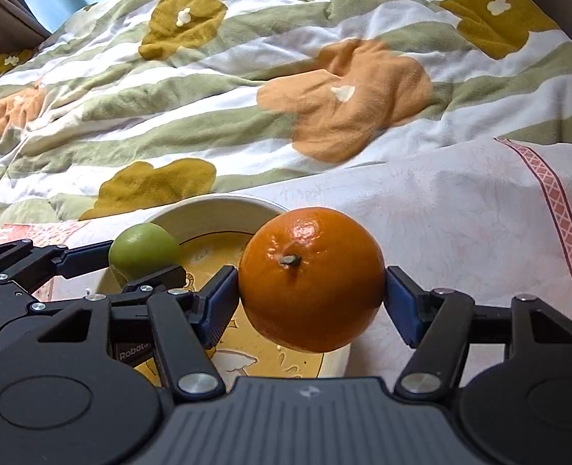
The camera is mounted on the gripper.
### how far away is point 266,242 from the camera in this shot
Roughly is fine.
Point 266,242 sits about 132 millimetres away.

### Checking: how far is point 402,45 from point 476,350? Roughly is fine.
Somewhere around 534 millimetres.

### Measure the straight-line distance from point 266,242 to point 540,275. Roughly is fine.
That's roughly 204 millimetres.

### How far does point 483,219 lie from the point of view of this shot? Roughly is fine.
Roughly 251 millimetres.

